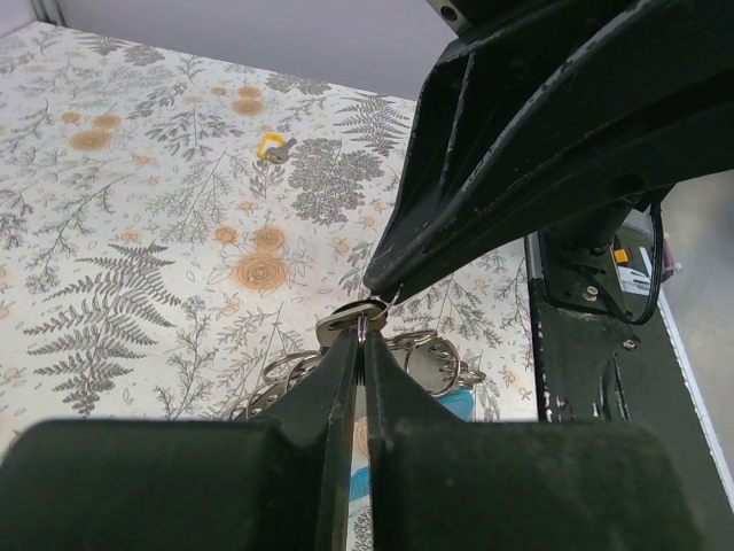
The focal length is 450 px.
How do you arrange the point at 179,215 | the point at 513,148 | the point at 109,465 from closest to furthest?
1. the point at 109,465
2. the point at 513,148
3. the point at 179,215

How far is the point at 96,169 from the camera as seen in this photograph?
43.8cm

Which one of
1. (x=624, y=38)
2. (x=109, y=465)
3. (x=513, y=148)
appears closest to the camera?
(x=109, y=465)

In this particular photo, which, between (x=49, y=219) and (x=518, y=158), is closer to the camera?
(x=518, y=158)

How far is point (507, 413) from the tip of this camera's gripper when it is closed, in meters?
0.21

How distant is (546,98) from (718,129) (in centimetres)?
3.6

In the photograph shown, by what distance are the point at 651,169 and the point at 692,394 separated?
32.7 cm

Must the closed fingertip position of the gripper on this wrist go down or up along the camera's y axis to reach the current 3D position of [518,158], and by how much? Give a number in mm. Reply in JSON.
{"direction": "up", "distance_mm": 49}

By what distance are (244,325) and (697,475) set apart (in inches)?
13.26

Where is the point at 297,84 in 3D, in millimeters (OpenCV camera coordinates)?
(-99, -271, 612)

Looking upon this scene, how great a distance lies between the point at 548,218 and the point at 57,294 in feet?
1.17

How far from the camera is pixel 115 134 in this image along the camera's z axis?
18.86 inches

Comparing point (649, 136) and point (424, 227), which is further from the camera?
point (424, 227)

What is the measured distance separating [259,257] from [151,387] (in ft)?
0.46

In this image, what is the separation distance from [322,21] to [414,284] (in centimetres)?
60.9

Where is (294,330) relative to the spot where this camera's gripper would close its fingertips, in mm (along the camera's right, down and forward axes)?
(-54, 19, 193)

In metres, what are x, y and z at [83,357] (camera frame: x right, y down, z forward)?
(-0.198, 0.053, 0.304)

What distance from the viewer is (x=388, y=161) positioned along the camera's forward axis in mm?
514

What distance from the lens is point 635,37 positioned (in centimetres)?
8.3

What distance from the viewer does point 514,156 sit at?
109 mm

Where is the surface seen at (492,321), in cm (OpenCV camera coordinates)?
(10.3, 3.4, 37.4)

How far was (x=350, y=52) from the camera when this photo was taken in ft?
2.11

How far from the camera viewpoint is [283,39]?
0.65 meters

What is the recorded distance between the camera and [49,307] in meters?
0.33

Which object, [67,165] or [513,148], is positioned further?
[67,165]

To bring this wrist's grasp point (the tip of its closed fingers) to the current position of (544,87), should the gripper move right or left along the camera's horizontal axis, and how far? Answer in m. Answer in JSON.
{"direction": "right", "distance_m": 0.042}

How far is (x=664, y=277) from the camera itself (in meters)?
0.44
